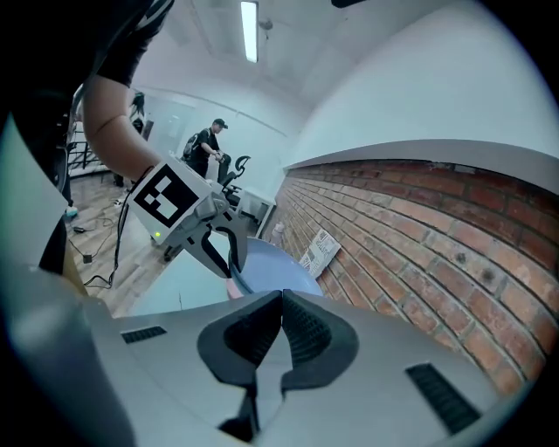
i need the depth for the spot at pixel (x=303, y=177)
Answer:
1.71 meters.
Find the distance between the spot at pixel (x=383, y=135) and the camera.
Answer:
0.38 meters.
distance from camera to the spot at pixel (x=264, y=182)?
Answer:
3.19 meters.
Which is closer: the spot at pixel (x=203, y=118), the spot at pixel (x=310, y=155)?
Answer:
The spot at pixel (x=310, y=155).
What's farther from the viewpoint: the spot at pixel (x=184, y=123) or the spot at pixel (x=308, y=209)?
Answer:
The spot at pixel (x=184, y=123).
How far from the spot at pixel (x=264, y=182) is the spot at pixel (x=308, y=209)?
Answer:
2.33 meters.
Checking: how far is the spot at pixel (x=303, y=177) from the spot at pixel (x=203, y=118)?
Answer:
3.18 meters.
